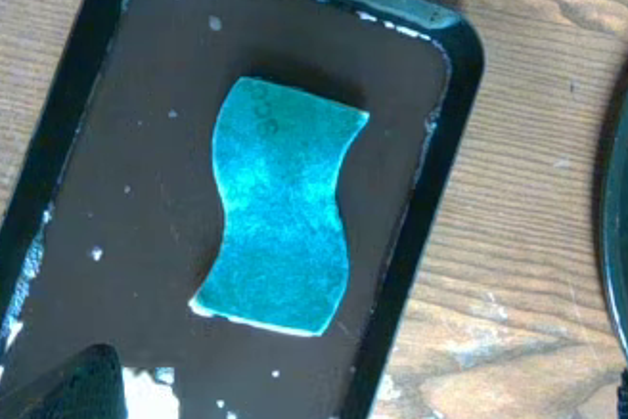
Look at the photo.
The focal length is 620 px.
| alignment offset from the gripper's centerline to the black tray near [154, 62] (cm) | 11.3 to the left, 2.2 down |
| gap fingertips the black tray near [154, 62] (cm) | 26.5 |
